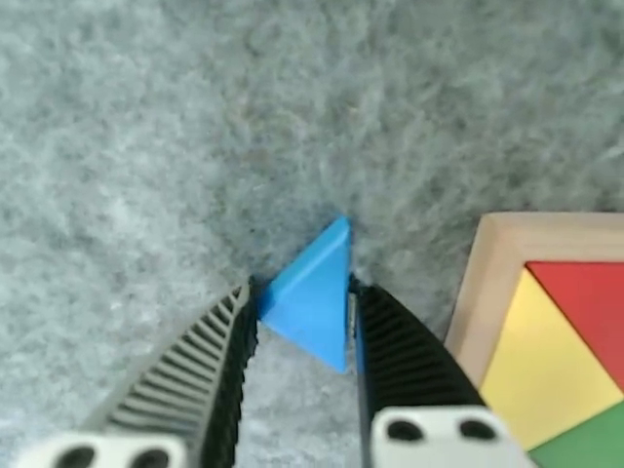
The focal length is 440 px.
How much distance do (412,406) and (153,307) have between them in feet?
0.244

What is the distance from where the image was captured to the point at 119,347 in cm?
12.9

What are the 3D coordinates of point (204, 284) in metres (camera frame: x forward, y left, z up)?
(0.117, 0.028, -0.013)

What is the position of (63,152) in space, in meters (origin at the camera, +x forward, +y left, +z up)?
(0.098, 0.054, 0.019)

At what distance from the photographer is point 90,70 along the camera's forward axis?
89 mm

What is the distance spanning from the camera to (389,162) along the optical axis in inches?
3.86

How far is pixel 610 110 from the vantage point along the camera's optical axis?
91 millimetres

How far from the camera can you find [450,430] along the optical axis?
7.4 cm

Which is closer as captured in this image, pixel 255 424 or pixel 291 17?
pixel 291 17

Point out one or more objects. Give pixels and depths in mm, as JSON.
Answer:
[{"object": "blue triangle", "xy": [312, 297], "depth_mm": 109}, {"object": "tray", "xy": [499, 255], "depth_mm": 106}]

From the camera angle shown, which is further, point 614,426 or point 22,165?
point 614,426

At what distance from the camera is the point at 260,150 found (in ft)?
0.319

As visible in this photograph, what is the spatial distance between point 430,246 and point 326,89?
4.7 centimetres

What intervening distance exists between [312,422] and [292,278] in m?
0.068

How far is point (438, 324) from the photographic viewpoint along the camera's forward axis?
0.410 feet

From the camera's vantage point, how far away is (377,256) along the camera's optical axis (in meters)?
0.112

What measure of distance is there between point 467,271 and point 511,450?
5.2 cm

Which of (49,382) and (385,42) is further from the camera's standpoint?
(49,382)
